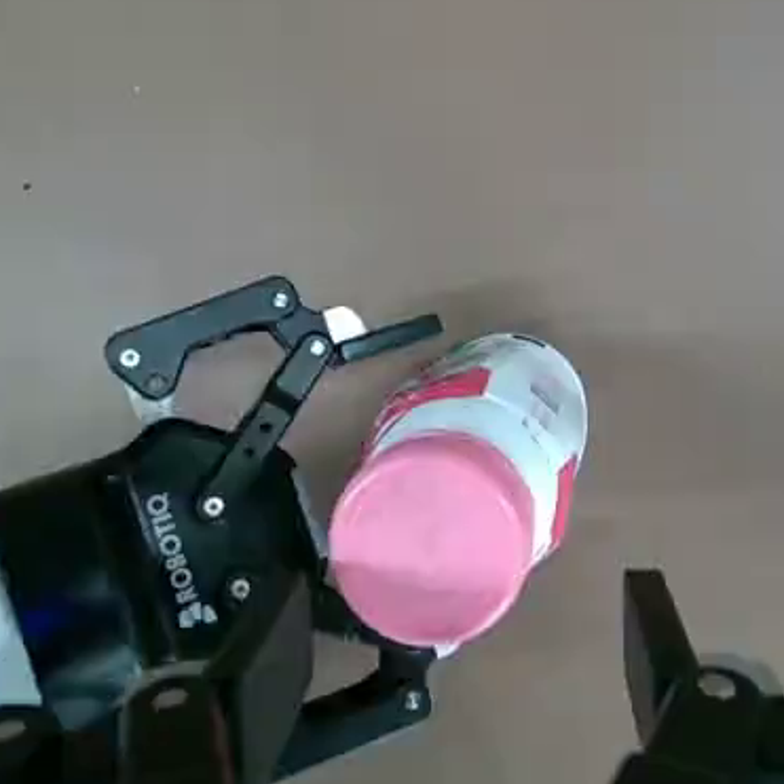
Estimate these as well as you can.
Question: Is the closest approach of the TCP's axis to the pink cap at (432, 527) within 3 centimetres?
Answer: yes

